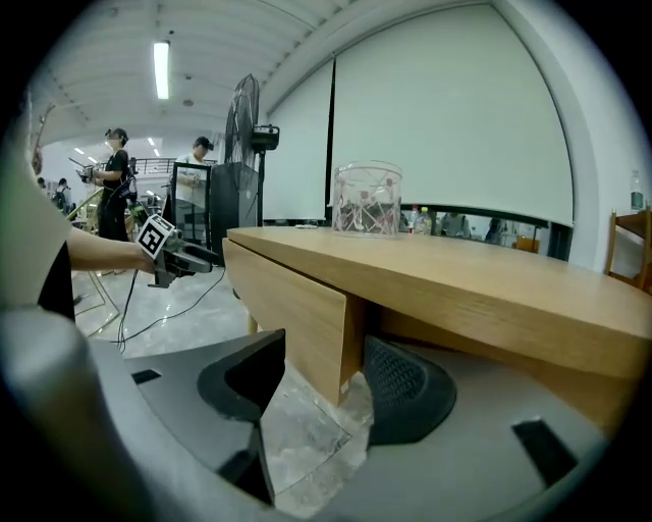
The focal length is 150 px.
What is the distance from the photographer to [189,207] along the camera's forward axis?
3.745 ft

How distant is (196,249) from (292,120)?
2210 millimetres

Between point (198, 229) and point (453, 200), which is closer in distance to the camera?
point (453, 200)

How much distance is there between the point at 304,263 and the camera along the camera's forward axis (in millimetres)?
106

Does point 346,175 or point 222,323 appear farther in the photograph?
point 222,323

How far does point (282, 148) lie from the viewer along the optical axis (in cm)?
182.7

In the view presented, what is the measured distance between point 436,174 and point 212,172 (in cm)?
186.6

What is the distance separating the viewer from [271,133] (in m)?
0.77

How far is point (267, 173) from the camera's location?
7.242 ft

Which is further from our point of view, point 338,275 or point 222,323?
point 222,323

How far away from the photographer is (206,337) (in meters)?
0.51

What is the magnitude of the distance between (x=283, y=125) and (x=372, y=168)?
2.53 metres

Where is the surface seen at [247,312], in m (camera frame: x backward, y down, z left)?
(-0.743, 0.286, 0.422)

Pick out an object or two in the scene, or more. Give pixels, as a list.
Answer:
- desk (458, 285)

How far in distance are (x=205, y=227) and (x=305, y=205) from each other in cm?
107.1

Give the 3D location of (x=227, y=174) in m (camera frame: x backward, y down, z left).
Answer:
(-1.211, -0.796, 0.936)

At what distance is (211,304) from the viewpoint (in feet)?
2.51

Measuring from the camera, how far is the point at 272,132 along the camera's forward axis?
0.76 meters
